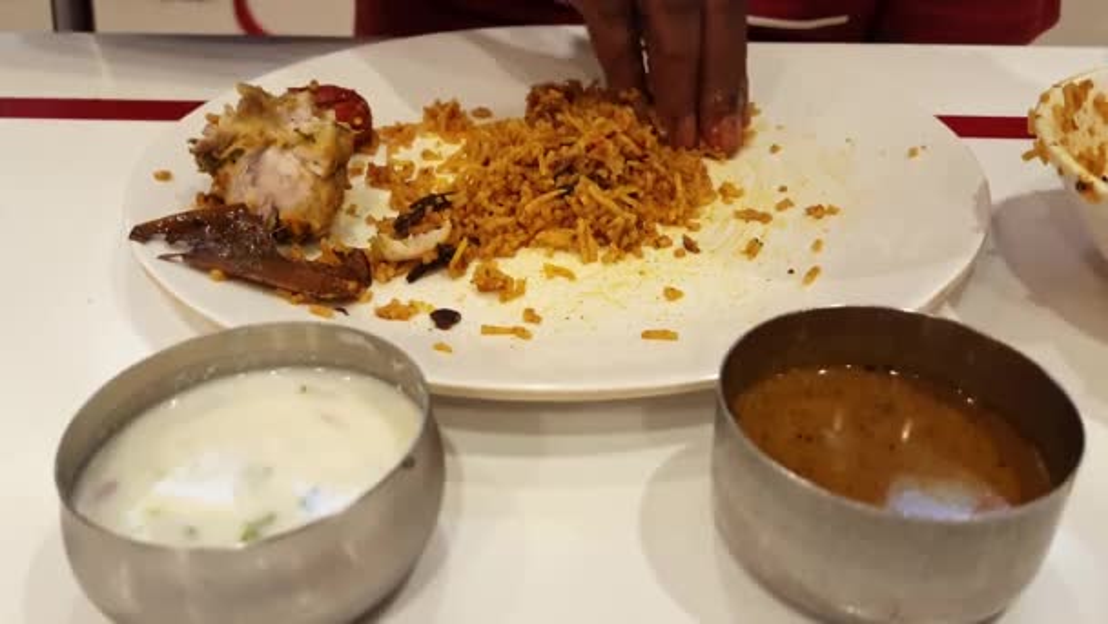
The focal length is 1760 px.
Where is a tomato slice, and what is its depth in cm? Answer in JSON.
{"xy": [345, 108], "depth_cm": 61.2}
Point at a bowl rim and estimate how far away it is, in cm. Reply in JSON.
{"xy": [274, 537], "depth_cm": 39.9}
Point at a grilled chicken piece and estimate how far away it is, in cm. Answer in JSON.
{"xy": [285, 156], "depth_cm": 55.2}
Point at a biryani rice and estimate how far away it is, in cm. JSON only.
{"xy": [551, 177], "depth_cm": 57.8}
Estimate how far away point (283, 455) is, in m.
0.431
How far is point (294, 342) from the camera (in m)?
0.456
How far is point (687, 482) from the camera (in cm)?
47.6
